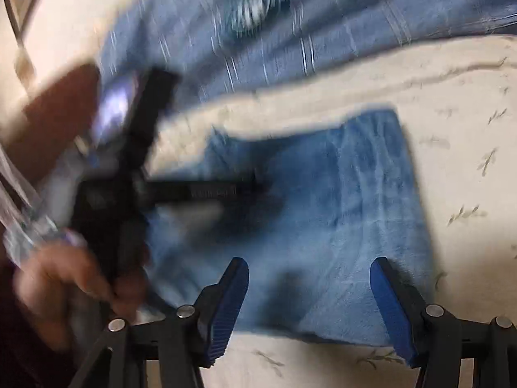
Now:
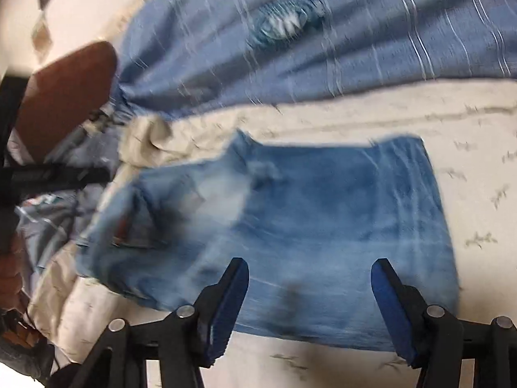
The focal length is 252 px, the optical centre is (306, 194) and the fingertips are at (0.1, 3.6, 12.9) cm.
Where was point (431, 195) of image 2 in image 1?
[399, 168]
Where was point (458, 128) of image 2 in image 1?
[438, 92]
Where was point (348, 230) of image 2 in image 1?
[319, 217]
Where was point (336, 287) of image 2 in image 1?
[309, 280]
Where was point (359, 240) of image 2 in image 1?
[329, 226]
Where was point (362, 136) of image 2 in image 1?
[338, 113]
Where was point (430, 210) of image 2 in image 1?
[397, 184]
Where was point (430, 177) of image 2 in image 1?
[398, 149]
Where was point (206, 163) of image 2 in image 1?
[192, 166]
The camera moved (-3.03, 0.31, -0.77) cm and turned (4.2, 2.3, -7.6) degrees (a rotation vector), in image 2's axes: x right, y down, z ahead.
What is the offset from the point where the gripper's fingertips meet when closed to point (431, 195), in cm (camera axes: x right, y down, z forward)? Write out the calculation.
In image 1: (399, 168)
Lens distortion: too large to triangulate
Depth by eye ≈ 16.9 cm
Right of the camera ≈ 9.2 cm
Down from the camera ≈ 0.1 cm
From the fingertips = (right, down, depth) - fingertips = (9.2, 0.1, 16.9) - (0.1, 3.6, 12.9) = (9.1, -3.5, 4.0) cm
If I closed now, would that point be between the fingertips? no
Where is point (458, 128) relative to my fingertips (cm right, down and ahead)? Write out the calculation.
In image 1: (438, 92)
Lens distortion: too large to triangulate
Depth by eye ≈ 24.0 cm
Right of the camera ≈ 17.1 cm
Down from the camera ≈ -7.5 cm
From the fingertips = (right, down, depth) - fingertips = (17.1, -7.5, 24.0) - (0.1, 3.6, 12.9) = (17.0, -11.1, 11.1) cm
If I closed now, would that point be between the fingertips? no
